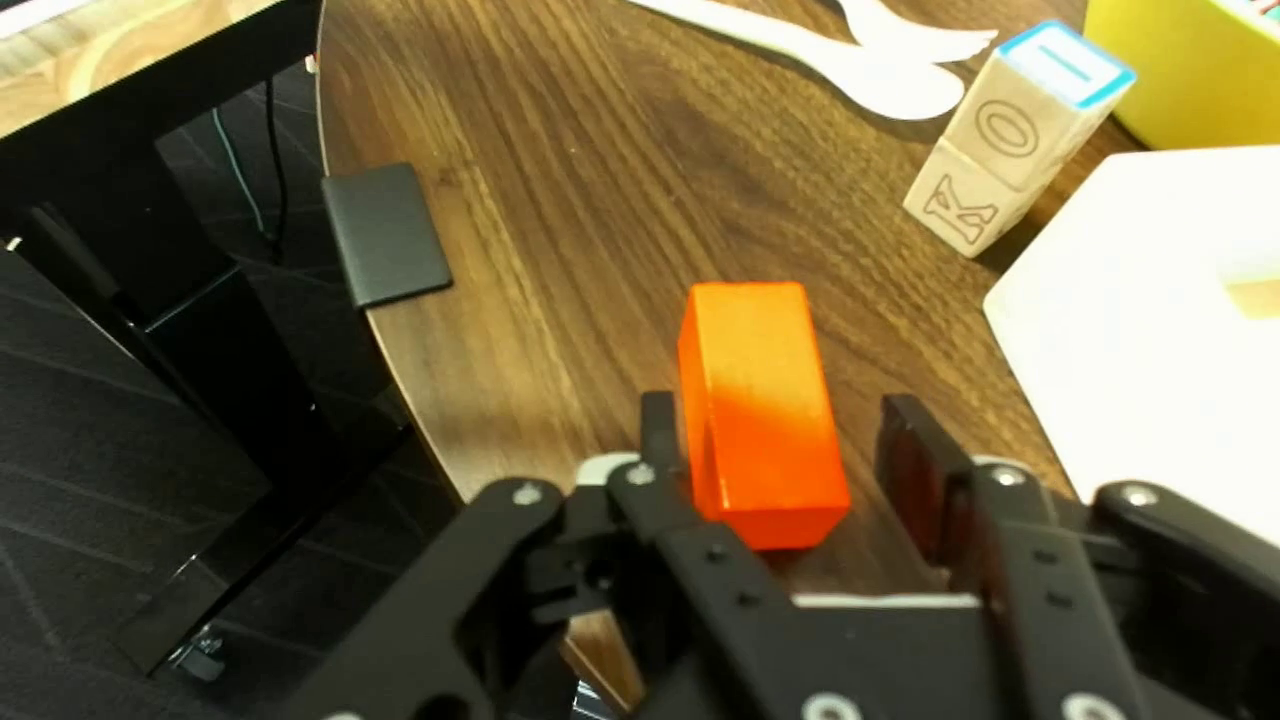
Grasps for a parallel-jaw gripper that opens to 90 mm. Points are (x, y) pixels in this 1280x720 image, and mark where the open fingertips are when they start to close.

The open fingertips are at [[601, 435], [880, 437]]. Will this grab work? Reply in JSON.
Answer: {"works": true}

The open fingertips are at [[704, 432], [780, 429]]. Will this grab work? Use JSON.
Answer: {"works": false, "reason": "too_narrow"}

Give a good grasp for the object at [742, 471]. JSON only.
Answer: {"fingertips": [[642, 431], [839, 430]]}

